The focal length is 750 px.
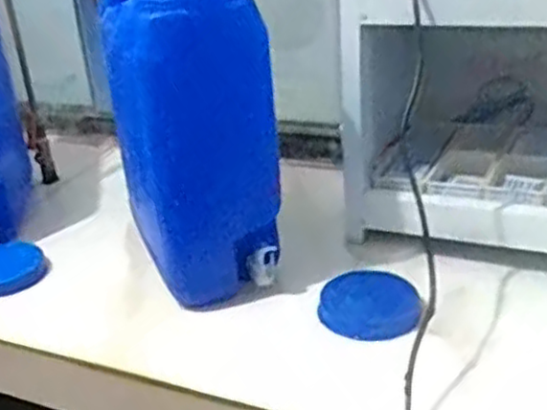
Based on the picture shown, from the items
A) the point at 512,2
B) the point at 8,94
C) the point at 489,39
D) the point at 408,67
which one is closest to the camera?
the point at 512,2

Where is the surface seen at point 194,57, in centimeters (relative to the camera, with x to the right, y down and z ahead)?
(-9.3, -17.3, 87.6)

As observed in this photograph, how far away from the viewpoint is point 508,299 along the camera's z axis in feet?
3.047

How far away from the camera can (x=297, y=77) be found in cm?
144.7

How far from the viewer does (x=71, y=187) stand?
1318mm

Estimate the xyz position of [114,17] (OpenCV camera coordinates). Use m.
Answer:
(-0.206, -0.243, 0.962)

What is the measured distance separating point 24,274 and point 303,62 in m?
0.663

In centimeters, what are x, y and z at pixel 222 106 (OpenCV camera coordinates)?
(-6.2, -11.9, 90.8)

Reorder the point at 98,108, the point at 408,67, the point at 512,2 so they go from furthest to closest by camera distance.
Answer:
1. the point at 98,108
2. the point at 408,67
3. the point at 512,2

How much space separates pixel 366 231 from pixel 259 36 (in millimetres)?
340

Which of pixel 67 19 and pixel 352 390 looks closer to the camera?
pixel 352 390

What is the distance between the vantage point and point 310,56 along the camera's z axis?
1.415 m

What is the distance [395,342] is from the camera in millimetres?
887

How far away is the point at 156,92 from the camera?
901mm

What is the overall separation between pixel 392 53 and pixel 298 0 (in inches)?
15.64

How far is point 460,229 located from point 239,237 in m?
0.283

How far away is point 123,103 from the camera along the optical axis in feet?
3.049

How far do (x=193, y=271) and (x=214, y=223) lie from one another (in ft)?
0.242

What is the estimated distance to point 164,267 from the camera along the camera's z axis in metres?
0.995

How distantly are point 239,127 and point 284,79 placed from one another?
1.817 feet

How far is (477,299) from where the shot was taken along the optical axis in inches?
36.83

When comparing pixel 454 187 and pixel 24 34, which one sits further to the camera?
pixel 24 34

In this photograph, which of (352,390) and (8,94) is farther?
(8,94)
